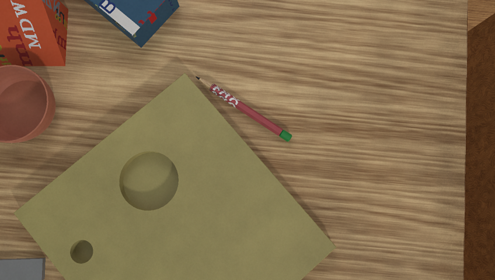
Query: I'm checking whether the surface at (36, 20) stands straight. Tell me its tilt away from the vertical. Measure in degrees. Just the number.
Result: 44
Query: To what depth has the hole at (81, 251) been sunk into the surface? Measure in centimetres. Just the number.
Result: 1.0
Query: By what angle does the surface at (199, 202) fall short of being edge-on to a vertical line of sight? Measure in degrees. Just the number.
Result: 90
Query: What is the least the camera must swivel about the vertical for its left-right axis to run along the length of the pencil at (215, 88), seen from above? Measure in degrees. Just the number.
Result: 34
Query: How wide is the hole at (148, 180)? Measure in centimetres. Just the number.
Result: 5.3
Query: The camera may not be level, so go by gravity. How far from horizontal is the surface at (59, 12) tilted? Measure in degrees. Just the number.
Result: 90
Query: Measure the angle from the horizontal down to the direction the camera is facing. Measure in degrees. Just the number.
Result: 83
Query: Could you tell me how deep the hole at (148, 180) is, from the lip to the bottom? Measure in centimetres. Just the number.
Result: 1.0
